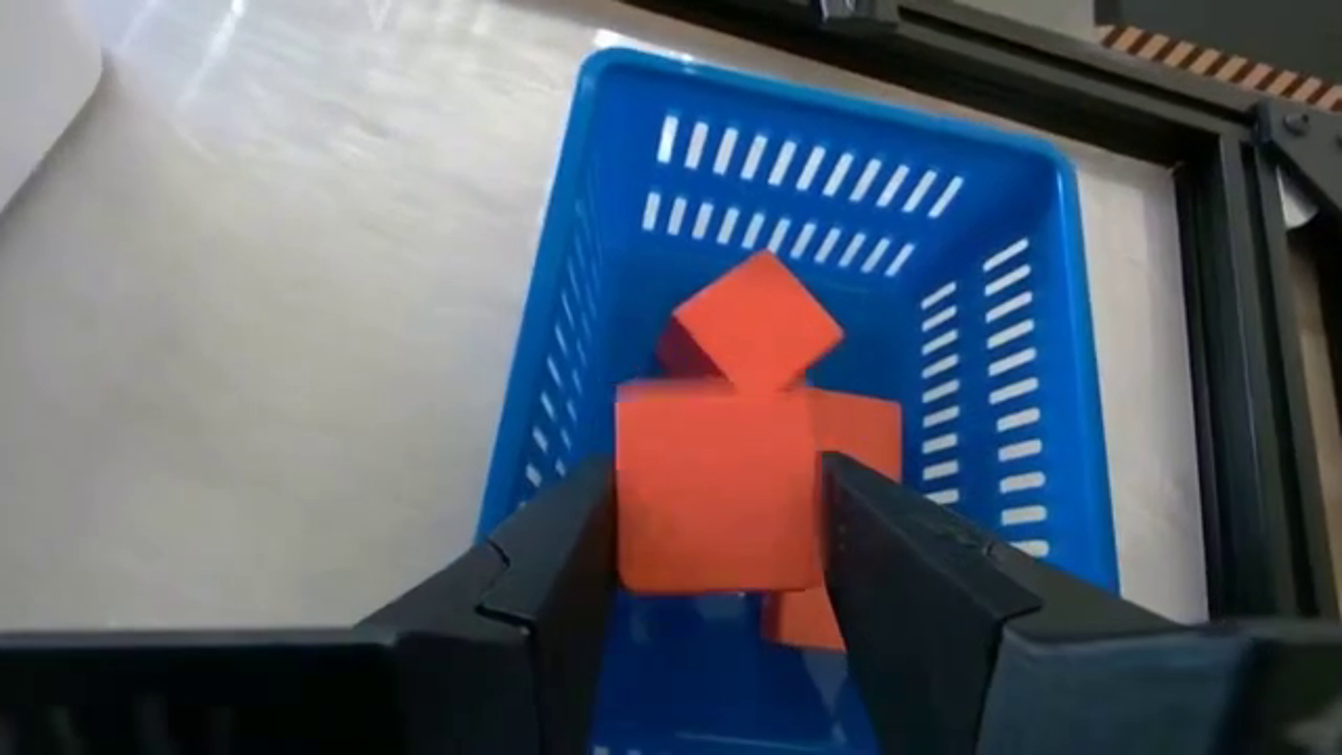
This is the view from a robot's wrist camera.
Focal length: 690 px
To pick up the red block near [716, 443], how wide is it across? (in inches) Around 1.1 inches across.
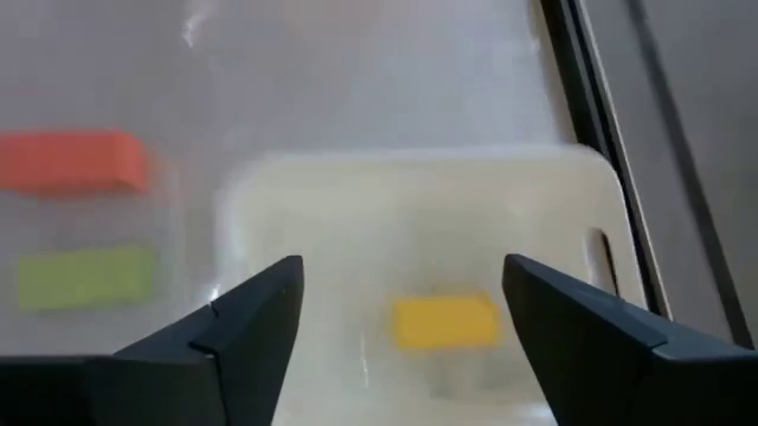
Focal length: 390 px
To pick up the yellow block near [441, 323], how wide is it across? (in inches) Around 1.2 inches across.
